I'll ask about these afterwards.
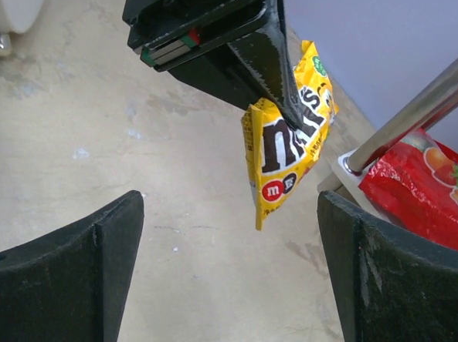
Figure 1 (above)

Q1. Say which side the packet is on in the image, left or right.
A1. right

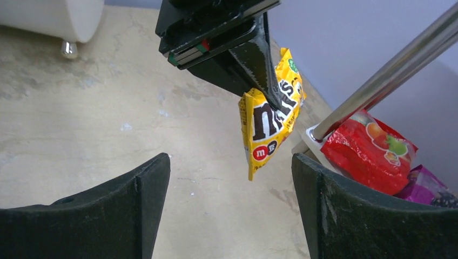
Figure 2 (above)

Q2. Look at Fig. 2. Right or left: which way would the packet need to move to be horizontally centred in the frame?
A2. left

